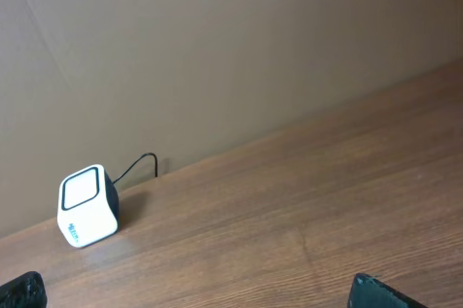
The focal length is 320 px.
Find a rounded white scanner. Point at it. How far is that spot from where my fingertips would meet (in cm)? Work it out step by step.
Where the fingertips would meet: pixel (196, 287), depth ≈ 9.5 cm
Rounded white scanner: pixel (89, 195), depth ≈ 52.0 cm
Ahead = object depth - fingertip depth = 52.0 - 9.5 = 42.5 cm
Right of the fingertips ≈ -17.9 cm
Down from the fingertips ≈ 0.4 cm
Distance = sqrt(ahead^2 + right^2 + down^2) = sqrt(42.5^2 + (-17.9)^2 + 0.4^2) = 46.1 cm
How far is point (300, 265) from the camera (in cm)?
31.6
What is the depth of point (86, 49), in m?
0.558
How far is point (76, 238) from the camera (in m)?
0.514
